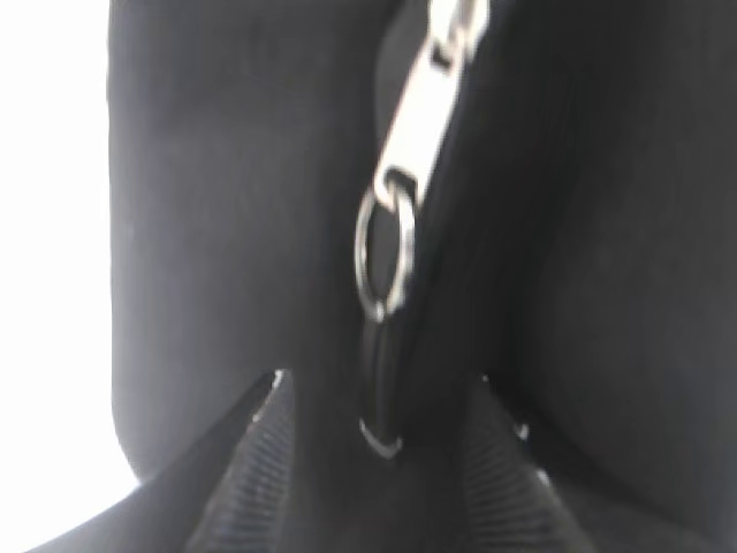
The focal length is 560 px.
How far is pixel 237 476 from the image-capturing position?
78mm

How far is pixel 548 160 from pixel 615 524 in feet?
0.193

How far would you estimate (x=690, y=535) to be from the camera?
6.6cm

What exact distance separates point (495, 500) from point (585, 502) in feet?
0.082

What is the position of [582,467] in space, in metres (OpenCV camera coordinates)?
(0.030, 0.030, 0.082)

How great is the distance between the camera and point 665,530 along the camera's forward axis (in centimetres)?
6.7

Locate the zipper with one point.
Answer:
(419, 137)

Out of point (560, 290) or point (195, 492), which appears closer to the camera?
point (195, 492)

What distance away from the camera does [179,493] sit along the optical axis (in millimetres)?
73

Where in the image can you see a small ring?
[387, 259]

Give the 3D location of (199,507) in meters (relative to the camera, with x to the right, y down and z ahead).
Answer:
(-0.021, 0.030, 0.070)

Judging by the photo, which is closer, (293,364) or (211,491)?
(211,491)

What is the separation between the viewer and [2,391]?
0.179m

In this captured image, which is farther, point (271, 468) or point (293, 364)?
point (293, 364)

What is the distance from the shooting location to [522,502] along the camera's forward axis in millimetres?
82

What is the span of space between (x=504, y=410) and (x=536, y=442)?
1.0 centimetres

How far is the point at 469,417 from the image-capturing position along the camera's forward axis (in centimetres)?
11.5

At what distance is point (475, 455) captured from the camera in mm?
107
